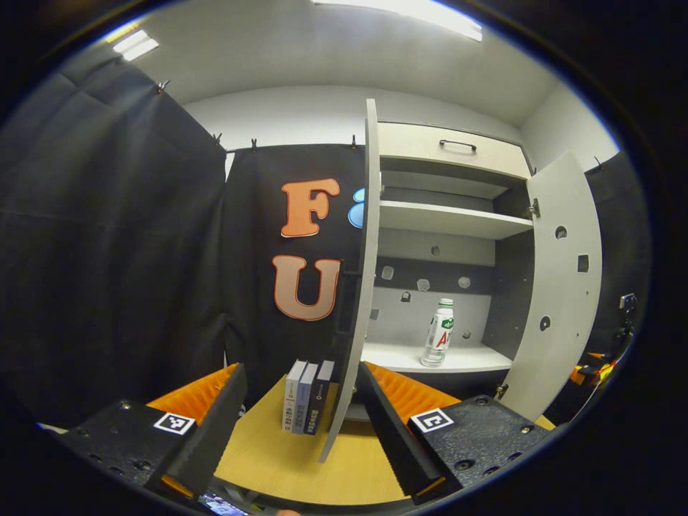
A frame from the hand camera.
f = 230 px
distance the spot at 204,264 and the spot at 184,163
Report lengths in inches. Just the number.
19.8
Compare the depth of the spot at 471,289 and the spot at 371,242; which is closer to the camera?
spot at 371,242
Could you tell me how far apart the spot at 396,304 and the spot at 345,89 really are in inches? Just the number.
73.8
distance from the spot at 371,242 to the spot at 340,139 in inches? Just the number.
43.5
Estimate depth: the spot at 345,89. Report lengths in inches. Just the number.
56.1
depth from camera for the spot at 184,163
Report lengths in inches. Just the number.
26.5
